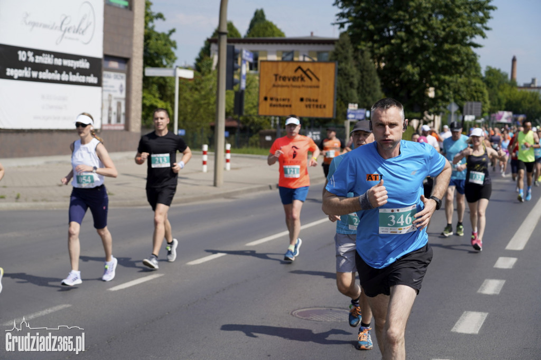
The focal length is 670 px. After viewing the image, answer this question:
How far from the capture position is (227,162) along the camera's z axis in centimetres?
2567

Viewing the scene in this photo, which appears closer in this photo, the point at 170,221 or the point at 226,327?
the point at 226,327

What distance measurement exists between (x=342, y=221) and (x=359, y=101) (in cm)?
4908

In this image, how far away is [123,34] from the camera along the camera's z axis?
29.9 meters

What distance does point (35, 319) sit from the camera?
5.92 m

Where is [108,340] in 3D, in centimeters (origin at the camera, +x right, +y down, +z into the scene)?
(-131, 130, 536)

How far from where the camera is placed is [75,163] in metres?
7.41

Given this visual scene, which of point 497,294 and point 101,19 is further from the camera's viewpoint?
point 101,19

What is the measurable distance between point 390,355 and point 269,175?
2041 cm

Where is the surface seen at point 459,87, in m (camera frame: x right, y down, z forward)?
(14.90, -7.30, 52.38)

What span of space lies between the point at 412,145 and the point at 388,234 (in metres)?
0.59

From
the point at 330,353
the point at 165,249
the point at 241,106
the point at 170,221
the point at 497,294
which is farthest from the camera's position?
the point at 241,106

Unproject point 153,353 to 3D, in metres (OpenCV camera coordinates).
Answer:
(-0.89, 1.32, 5.06)

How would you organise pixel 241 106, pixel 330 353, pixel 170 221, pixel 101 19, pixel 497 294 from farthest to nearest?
pixel 101 19
pixel 241 106
pixel 170 221
pixel 497 294
pixel 330 353

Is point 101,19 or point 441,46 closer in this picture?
point 101,19

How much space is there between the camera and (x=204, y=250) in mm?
9641

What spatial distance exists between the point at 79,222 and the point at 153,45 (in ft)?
128

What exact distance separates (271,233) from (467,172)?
3.39 metres

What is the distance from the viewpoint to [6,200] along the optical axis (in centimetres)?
1413

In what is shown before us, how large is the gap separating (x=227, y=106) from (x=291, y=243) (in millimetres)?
46845

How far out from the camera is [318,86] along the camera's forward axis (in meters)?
34.8

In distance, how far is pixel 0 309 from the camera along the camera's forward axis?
6.24 m

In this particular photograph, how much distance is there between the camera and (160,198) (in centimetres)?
838
